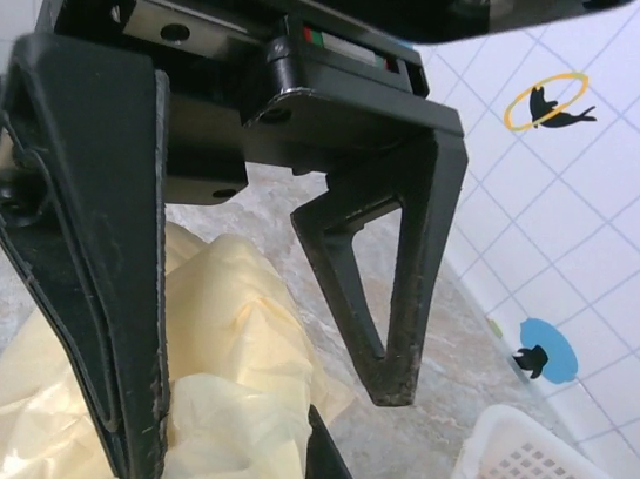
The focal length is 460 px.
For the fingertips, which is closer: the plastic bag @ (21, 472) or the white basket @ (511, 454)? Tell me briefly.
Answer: The closer one is the plastic bag.
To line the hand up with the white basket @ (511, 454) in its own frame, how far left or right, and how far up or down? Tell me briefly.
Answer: It's 19.4 cm to the right and 25.2 cm down.
